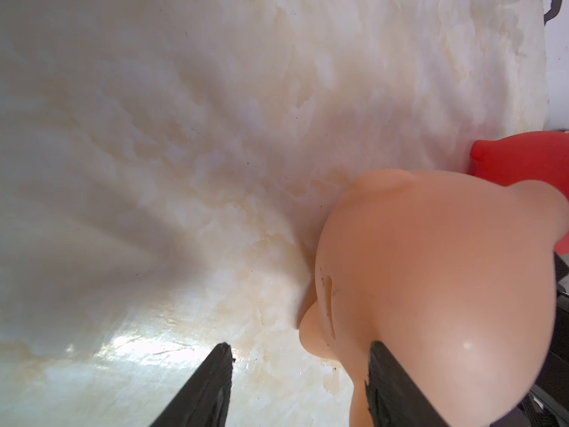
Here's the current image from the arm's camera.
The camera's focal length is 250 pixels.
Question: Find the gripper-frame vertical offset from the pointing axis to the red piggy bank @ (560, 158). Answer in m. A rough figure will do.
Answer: 0.03 m up

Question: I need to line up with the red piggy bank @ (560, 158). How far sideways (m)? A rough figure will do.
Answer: 0.22 m to the right

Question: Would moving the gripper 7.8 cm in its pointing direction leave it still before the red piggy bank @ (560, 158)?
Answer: yes

